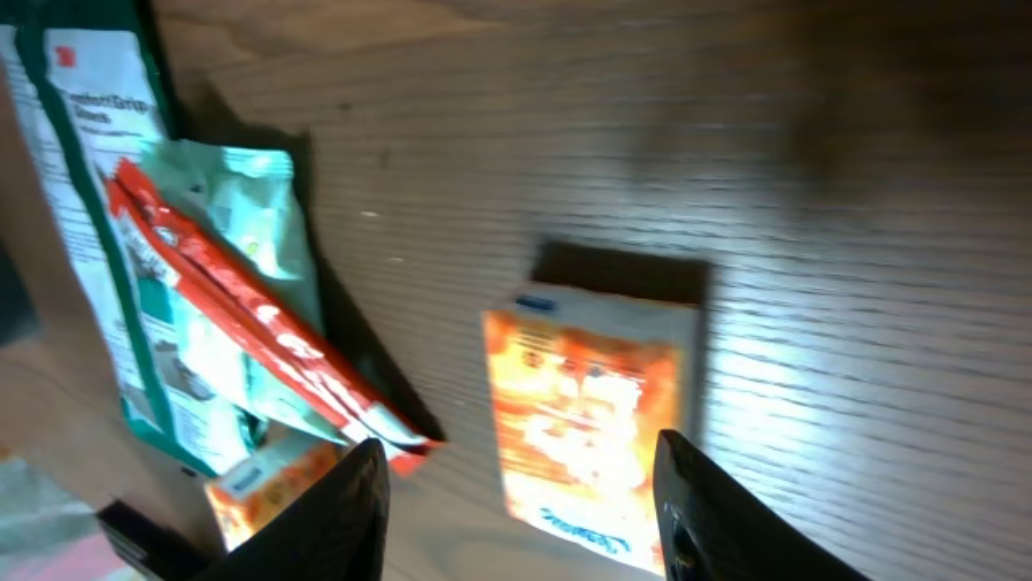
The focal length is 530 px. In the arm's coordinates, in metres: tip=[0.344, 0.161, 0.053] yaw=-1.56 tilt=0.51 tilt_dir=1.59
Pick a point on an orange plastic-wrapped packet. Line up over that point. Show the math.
Orange plastic-wrapped packet: at (589, 354)
Where the gripper would land: (588, 376)
Offset right in the image ≈ -0.001 m
Offset up in the image ≈ 0.005 m
Image right, in the arm's axes = (cos(yaw), sin(yaw)) = (cos(-1.56), sin(-1.56)) = (0.011, -1.000)
Image up, in the arm's axes = (-sin(yaw), cos(yaw)) = (1.000, 0.011)
Move = offset right · image right + offset up · image up = -0.001 · (0.011, -1.000) + 0.005 · (1.000, 0.011) = (0.005, 0.001) m
New position = tip + move = (0.344, 0.161) + (0.005, 0.001) = (0.349, 0.162) m
Distance to move = √(0.005² + 0.001²) = 0.005 m
Lined up before the move (within 0.02 m)? 0.005 < 0.02, so yes
